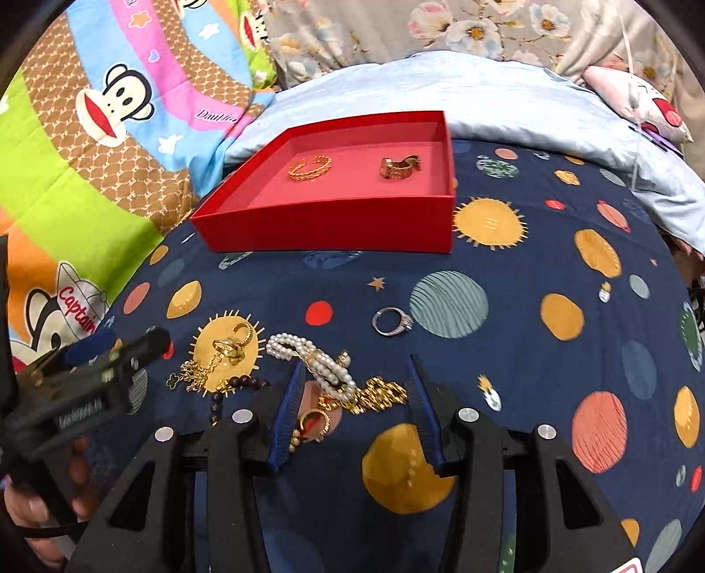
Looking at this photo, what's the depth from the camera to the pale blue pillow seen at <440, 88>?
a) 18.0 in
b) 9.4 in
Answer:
a) 18.0 in
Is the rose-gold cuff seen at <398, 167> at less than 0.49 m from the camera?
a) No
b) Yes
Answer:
b) Yes
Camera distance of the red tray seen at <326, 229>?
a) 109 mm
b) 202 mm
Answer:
b) 202 mm
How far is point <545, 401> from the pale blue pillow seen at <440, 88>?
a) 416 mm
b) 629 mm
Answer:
b) 629 mm
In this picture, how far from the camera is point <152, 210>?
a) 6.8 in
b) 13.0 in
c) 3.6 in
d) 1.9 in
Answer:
b) 13.0 in
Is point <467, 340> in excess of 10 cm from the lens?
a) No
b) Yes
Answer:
b) Yes
